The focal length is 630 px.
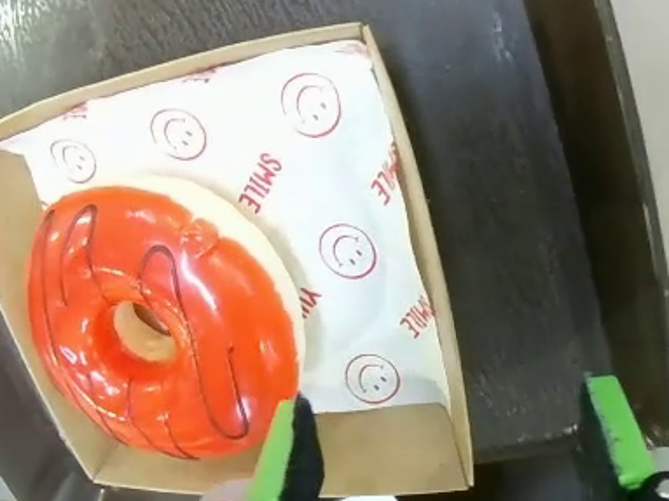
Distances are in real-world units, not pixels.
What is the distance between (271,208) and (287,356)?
4.0cm

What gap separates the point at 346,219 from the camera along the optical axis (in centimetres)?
16.4

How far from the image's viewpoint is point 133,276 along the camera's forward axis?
0.166 metres

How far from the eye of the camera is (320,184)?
0.531ft

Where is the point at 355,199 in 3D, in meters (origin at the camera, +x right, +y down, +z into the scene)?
(0.005, -0.013, 0.162)

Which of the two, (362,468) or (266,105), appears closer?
(266,105)

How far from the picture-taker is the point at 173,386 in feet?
0.578

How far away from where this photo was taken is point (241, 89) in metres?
0.158

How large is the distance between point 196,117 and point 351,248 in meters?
0.054

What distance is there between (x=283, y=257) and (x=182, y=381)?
0.153 ft

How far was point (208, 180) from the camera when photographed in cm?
16.6

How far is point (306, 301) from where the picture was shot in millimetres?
173

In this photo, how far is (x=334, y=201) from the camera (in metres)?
0.163

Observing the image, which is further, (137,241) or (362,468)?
(362,468)

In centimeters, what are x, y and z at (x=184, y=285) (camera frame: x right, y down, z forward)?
(-3.9, 0.9, 16.2)

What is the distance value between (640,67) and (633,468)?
0.319 m
